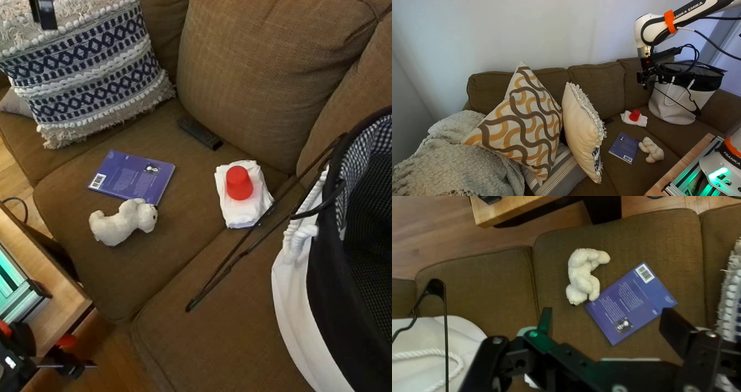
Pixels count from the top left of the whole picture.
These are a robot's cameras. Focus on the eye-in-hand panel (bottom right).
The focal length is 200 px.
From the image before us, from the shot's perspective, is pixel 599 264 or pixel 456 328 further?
pixel 456 328

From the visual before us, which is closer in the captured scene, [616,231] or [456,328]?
[616,231]

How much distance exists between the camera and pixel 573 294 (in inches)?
24.55

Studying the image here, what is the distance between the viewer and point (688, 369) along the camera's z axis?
0.264ft

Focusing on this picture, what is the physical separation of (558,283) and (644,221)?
33.8 centimetres

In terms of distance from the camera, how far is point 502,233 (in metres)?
1.354

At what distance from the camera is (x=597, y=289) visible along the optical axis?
62.4 cm

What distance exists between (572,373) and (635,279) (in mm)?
575

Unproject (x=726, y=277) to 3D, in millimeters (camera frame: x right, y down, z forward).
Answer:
(411, -46, 521)

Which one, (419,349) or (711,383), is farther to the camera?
(419,349)

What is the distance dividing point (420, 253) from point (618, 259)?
164.9 centimetres

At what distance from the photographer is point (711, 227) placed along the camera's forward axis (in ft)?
1.877

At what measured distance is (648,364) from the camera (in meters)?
0.094

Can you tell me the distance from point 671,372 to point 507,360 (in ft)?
0.264

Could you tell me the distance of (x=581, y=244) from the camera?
674 millimetres

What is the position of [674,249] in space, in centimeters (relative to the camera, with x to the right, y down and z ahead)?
(31.3, -13.4, 59.1)

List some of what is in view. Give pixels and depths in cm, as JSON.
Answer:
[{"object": "white basket", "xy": [419, 348], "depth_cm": 53.6}]

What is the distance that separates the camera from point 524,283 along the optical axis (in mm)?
723
